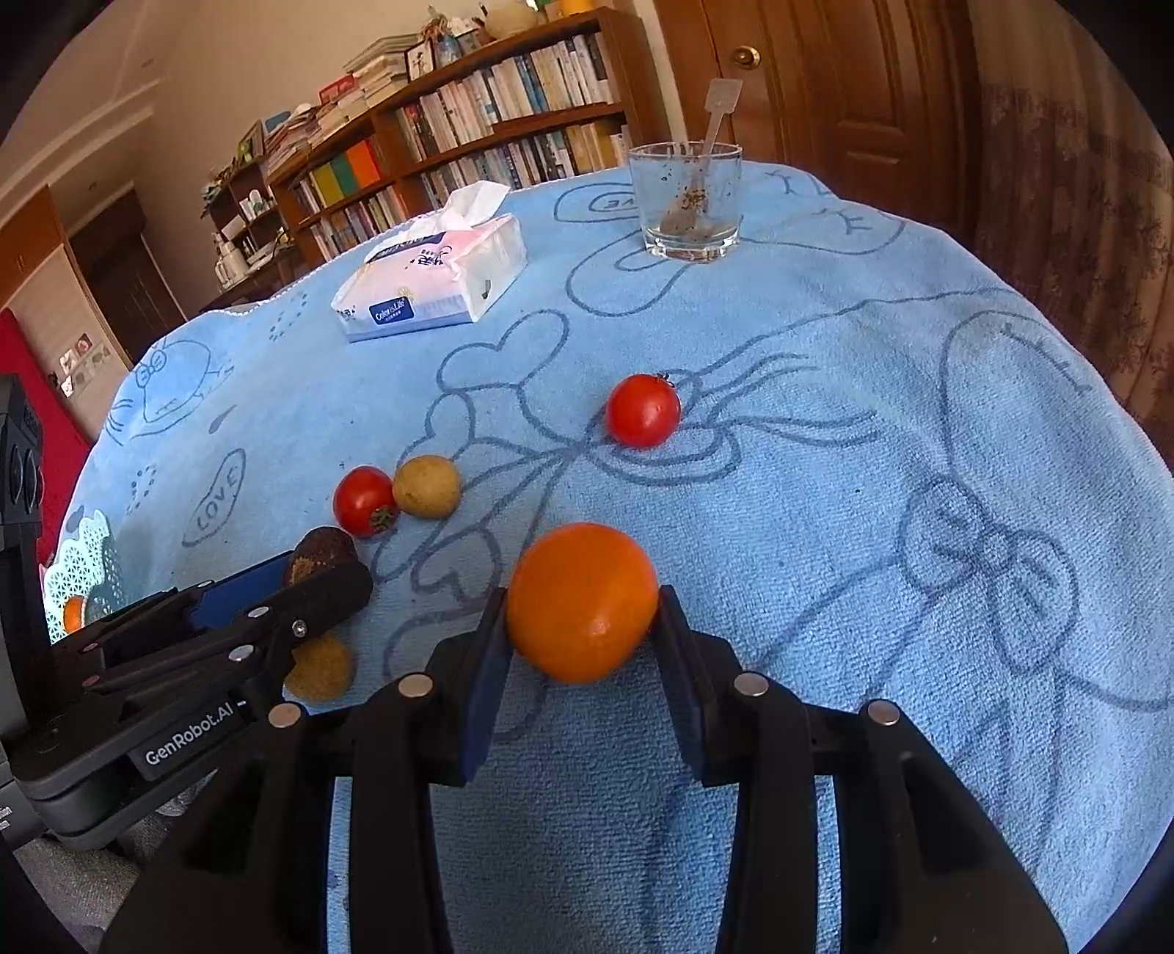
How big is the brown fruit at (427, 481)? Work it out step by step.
Physical span ≈ 2.4 cm
Endpoints: (427, 455), (427, 518)
Span in pixels = 518 - 455 = 63 px
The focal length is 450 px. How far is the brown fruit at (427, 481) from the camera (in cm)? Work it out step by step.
Depth = focal length × physical span / span in pixels = 450 × 2.4 / 63 = 17.1 cm
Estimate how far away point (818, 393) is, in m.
0.16
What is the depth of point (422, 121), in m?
1.01
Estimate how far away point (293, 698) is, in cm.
13.2
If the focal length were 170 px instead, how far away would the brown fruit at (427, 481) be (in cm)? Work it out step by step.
Depth = focal length × physical span / span in pixels = 170 × 2.4 / 63 = 6.5 cm
